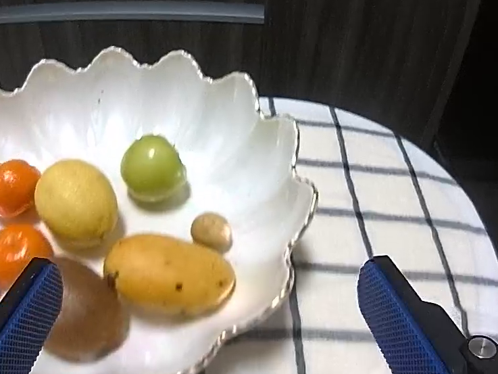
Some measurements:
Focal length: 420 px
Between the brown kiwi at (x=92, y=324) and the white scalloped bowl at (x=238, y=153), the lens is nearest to the brown kiwi.
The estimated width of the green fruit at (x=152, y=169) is 43 millimetres.
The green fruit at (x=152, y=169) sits 288 millimetres from the camera.
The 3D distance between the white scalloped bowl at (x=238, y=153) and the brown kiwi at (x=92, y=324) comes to 169 millimetres.
